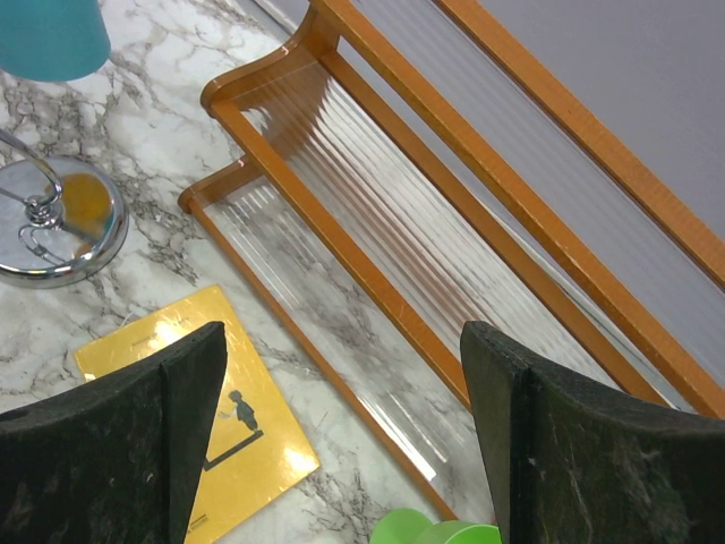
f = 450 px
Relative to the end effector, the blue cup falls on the left.
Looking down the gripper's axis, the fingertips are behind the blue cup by 0.239 metres.
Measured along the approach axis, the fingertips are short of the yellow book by 0.058 metres.
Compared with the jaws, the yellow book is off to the left.
